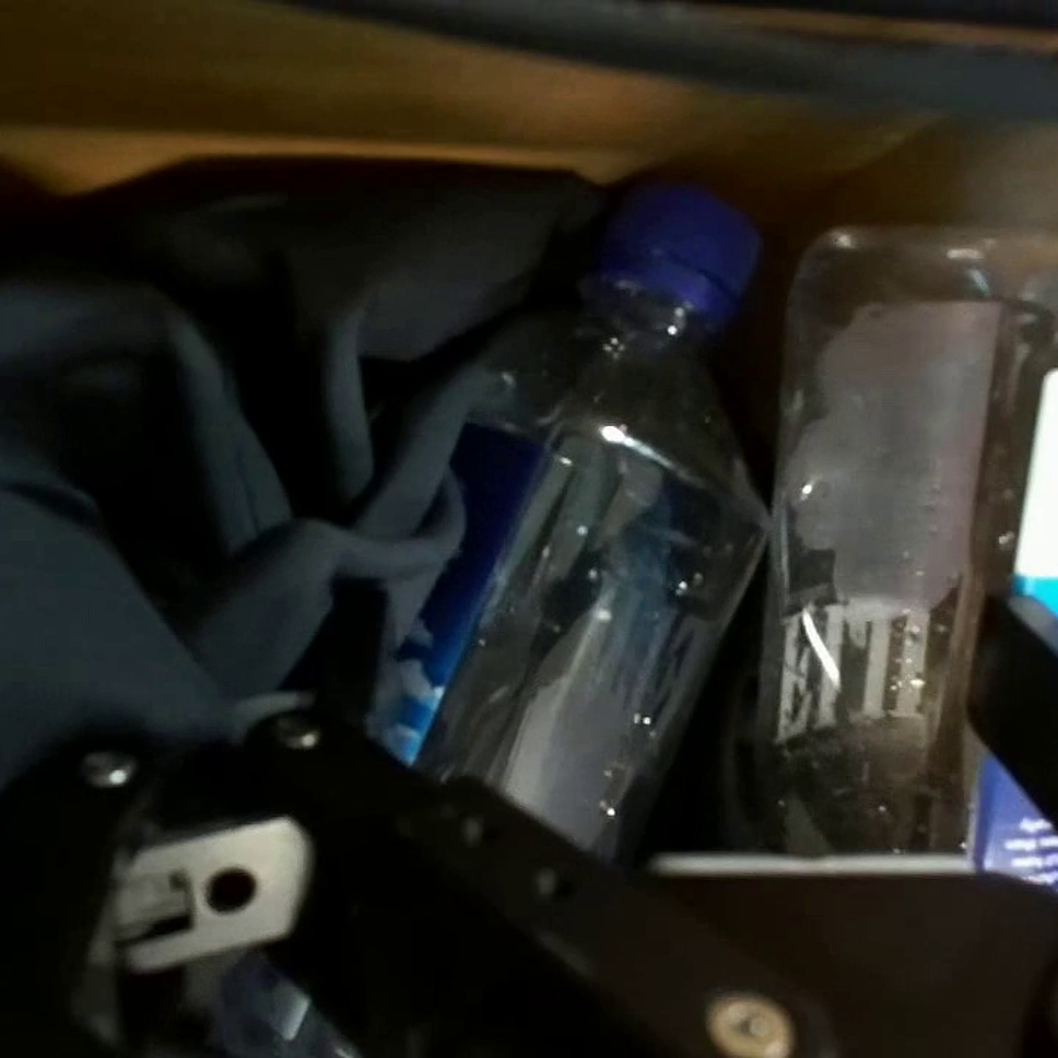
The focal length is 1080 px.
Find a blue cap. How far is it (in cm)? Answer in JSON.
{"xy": [681, 244], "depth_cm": 19.3}
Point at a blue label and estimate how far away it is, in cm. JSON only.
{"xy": [498, 457], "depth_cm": 17.1}
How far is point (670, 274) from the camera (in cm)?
19.2
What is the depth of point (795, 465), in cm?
17.9
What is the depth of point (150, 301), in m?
0.139
